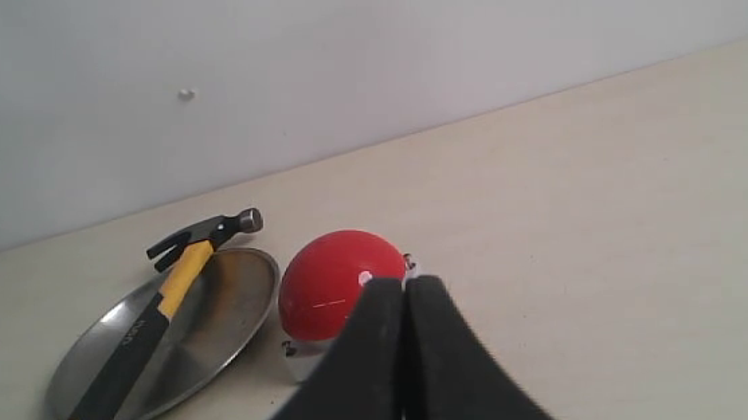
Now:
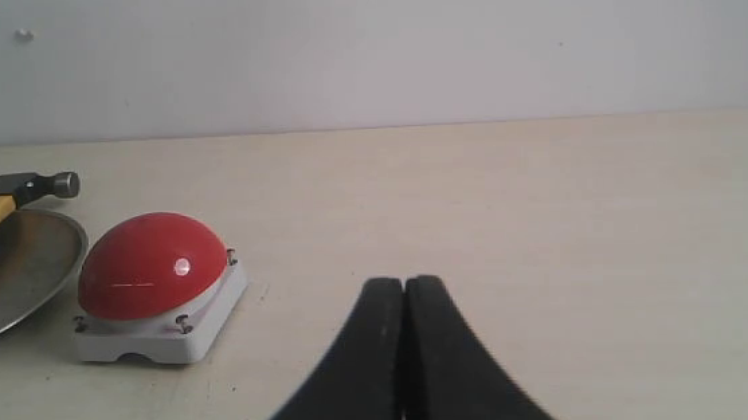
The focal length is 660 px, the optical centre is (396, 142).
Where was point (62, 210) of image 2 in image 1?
[252, 244]
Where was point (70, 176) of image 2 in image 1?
[252, 212]
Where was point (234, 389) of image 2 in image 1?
hidden
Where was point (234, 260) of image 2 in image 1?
[412, 264]
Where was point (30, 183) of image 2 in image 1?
[220, 225]
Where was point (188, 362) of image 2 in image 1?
hidden
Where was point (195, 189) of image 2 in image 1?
[362, 202]
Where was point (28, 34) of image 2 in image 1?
[189, 92]
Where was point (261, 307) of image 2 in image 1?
hidden
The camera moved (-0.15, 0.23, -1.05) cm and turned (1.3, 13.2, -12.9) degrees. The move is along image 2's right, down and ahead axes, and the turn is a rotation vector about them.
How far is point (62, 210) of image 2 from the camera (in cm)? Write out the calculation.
Match in image 1: (252, 244)
Lens distortion: small
Without the rotation = (252, 244) rotated by (-1.3, -13.2, 12.9) degrees = (58, 213)
Disparity in x = 58 - 62 = -4 px, too small to triangulate
Estimated depth ≈ 61.0 cm
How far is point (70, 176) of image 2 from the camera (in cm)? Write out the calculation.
Match in image 1: (252, 212)
Lens distortion: small
Without the rotation = (252, 212) rotated by (-1.3, -13.2, 12.9) degrees = (66, 179)
Disparity in x = 66 - 70 = -4 px, too small to triangulate
Estimated depth ≈ 59.3 cm
